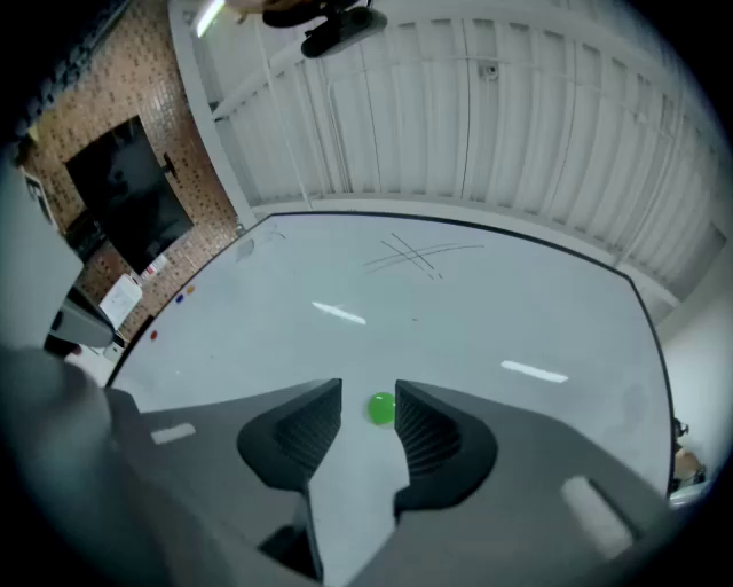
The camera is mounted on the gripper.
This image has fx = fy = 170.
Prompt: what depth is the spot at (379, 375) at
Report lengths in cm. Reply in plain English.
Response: Somewhere near 18.2 centimetres.

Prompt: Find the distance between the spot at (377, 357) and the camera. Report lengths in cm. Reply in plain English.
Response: Around 19.7 centimetres.

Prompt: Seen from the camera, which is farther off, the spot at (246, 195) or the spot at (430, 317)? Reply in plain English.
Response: Probably the spot at (246, 195).

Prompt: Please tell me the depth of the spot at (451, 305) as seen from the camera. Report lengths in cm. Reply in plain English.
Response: Close to 22.9 centimetres.

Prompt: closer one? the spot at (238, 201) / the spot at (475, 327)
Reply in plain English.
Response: It's the spot at (475, 327).

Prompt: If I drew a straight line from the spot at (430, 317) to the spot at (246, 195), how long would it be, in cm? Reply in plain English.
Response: Just about 320.7 centimetres.

